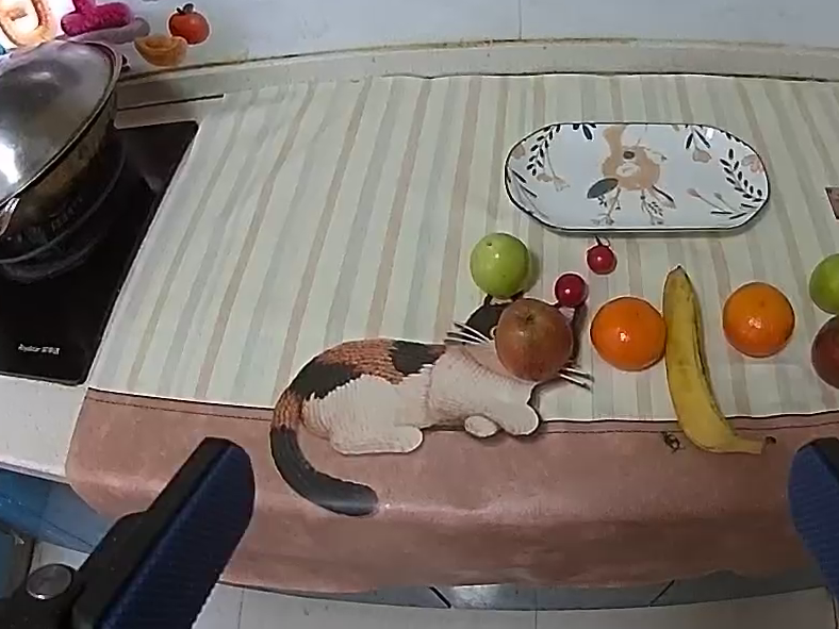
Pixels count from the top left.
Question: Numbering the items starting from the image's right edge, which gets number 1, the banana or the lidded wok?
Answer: The banana.

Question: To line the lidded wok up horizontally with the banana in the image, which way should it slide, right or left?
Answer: Right.

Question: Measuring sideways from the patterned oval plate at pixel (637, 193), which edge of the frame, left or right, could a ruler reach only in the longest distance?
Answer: Left.

